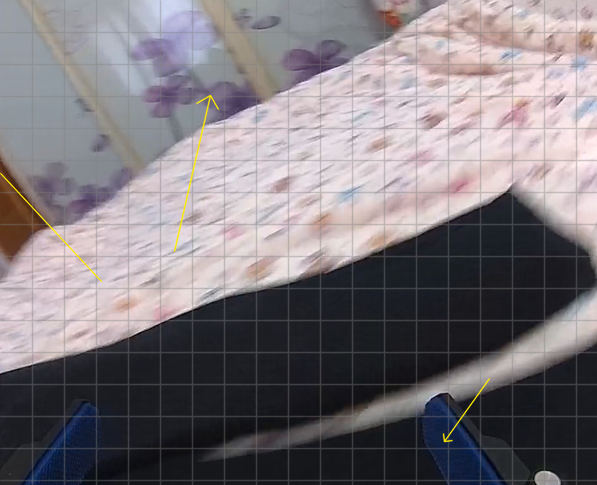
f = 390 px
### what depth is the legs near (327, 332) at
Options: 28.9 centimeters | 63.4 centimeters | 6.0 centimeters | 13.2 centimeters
28.9 centimeters

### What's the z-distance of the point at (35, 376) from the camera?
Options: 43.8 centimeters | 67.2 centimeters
43.8 centimeters

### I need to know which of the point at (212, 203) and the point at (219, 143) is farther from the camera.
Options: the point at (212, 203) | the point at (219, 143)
the point at (219, 143)

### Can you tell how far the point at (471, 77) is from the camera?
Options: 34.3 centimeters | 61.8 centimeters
61.8 centimeters

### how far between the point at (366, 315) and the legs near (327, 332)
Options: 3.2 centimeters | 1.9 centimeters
3.2 centimeters

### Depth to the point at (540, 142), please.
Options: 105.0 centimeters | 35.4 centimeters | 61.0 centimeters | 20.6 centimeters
35.4 centimeters

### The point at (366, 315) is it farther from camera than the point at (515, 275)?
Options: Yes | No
Yes

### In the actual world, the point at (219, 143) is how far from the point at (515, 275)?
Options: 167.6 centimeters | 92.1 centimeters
92.1 centimeters

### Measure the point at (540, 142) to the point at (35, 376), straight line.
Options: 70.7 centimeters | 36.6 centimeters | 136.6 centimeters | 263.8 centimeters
70.7 centimeters

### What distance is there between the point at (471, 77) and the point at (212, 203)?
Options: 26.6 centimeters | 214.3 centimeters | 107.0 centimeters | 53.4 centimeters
53.4 centimeters

